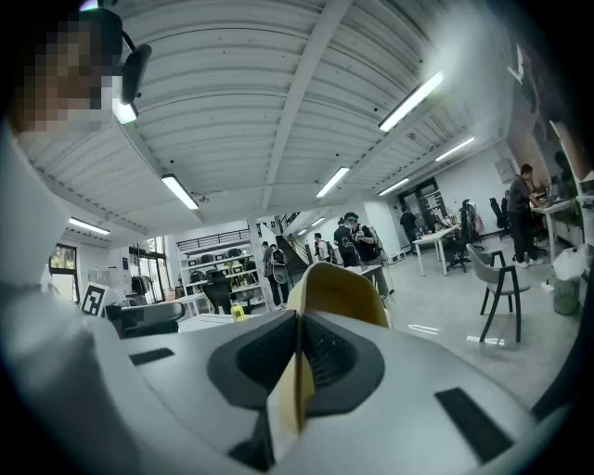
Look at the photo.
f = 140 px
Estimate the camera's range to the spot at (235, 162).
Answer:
about 2.20 m
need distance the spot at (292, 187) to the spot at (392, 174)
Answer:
about 3.46 m
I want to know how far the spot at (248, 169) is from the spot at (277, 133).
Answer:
about 1.00 m
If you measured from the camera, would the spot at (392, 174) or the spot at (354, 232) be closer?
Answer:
the spot at (354, 232)
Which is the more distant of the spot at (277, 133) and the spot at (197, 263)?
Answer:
the spot at (197, 263)
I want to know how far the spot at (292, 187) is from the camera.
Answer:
about 3.71 m
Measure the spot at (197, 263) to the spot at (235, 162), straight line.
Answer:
about 2.75 m
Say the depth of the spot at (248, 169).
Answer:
about 2.49 m
